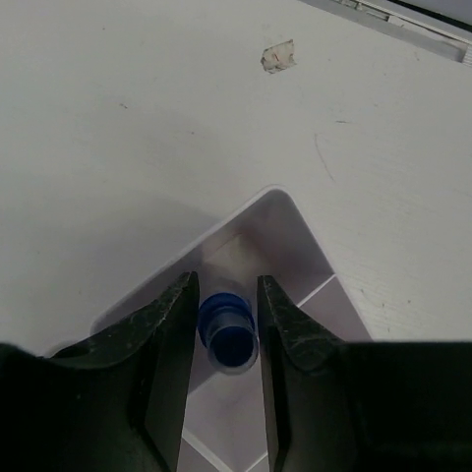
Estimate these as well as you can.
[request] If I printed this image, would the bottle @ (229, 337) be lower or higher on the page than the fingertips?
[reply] Lower.
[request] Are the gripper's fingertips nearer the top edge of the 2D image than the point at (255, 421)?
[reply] Yes.
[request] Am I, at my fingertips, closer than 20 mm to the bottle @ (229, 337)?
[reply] No.
